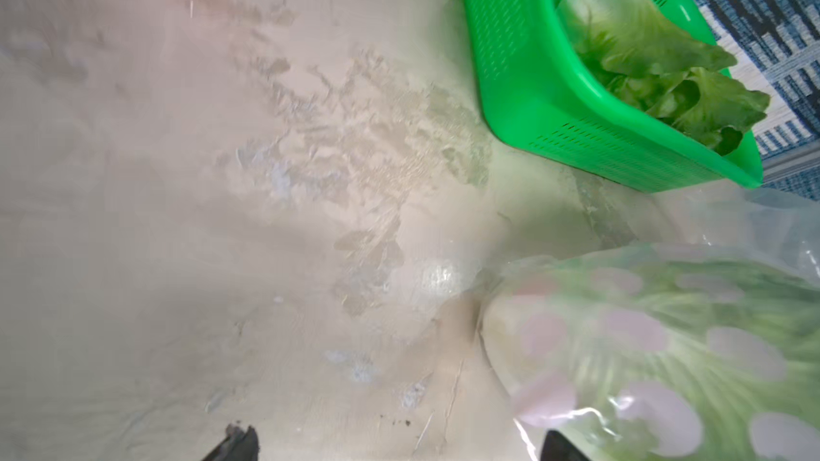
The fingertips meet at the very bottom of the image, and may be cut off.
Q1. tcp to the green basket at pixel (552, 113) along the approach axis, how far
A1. Around 20.8 centimeters

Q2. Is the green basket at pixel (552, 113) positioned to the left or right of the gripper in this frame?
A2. Right

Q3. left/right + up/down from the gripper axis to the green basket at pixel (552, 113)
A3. Right 11.9 centimeters; up 7.0 centimeters

